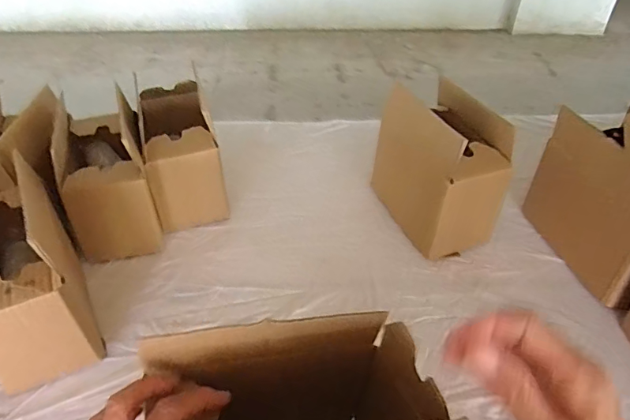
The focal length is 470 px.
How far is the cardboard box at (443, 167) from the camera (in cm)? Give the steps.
Opposite edges: (442, 77), (442, 258)
Physical size ≈ 22.6 cm
Apparent size = 258 − 77 = 181 px
Distance = focal length × physical size ÷ apparent size = 470 × 22.6 ÷ 181 = 58.7 cm
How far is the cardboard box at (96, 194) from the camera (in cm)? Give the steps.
Opposite edges: (63, 94), (103, 261)
Physical size ≈ 22.1 cm
Apparent size = √((103 − 63)² + (261 − 94)²) = 172 px
Distance = focal length × physical size ÷ apparent size = 470 × 22.1 ÷ 172 = 60.4 cm
